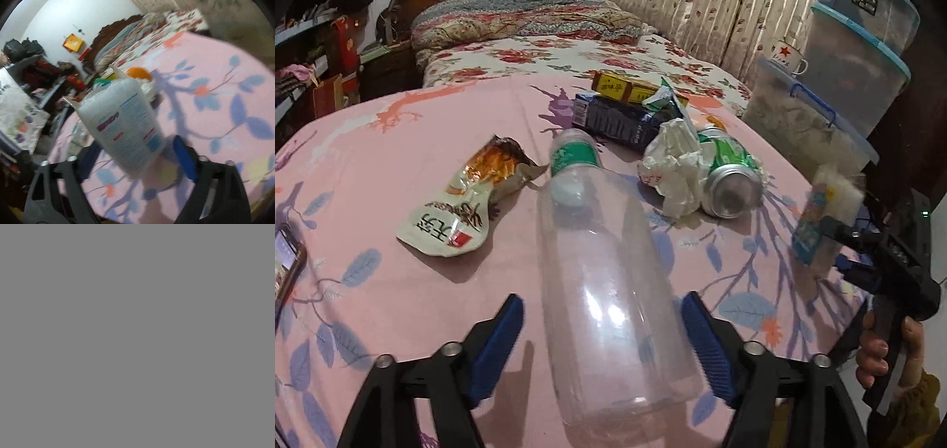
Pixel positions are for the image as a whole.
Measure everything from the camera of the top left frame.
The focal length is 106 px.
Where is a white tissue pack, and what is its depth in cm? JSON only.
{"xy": [127, 124], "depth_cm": 8.6}
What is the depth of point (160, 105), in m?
0.186
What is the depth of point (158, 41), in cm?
70.0
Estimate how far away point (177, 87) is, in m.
0.184
